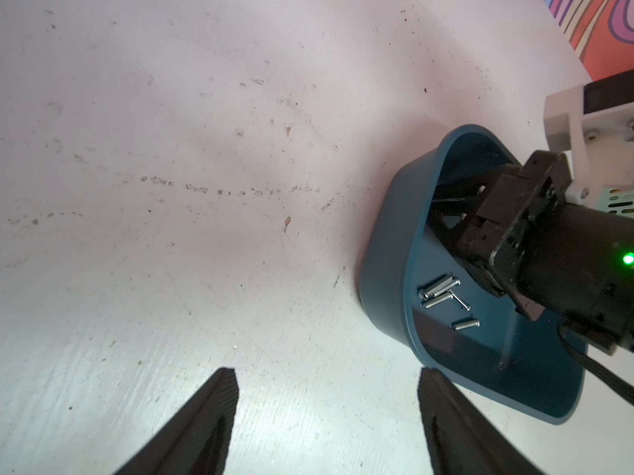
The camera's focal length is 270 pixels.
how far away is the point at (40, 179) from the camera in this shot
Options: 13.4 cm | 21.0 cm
13.4 cm

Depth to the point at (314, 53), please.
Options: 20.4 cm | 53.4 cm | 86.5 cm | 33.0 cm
20.4 cm

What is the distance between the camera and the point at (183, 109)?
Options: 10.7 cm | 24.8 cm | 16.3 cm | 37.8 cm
16.3 cm

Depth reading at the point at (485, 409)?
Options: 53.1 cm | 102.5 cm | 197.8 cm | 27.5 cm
27.5 cm

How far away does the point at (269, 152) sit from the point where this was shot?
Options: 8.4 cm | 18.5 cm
18.5 cm

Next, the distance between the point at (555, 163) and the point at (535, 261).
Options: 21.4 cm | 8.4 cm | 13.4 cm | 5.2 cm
5.2 cm

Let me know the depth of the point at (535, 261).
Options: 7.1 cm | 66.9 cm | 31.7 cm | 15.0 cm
15.0 cm

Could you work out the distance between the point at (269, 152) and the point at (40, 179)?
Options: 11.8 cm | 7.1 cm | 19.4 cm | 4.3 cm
11.8 cm

